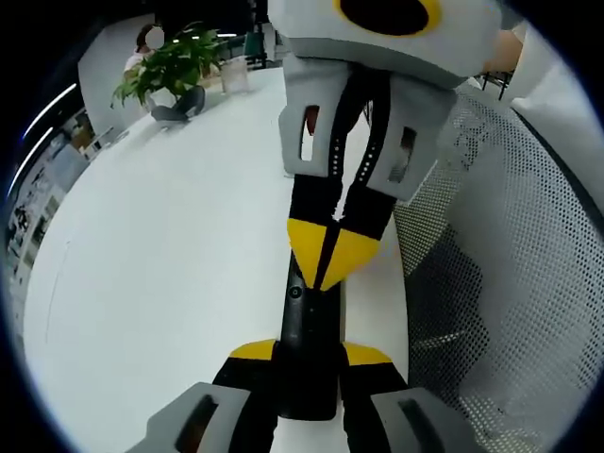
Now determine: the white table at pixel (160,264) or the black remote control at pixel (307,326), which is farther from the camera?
the white table
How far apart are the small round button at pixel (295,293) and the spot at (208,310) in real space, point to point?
7.8 centimeters
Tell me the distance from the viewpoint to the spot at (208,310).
14.2 centimeters
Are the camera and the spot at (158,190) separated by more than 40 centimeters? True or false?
false
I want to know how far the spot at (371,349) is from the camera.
9.3 centimeters
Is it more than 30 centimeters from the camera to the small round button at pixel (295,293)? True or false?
false
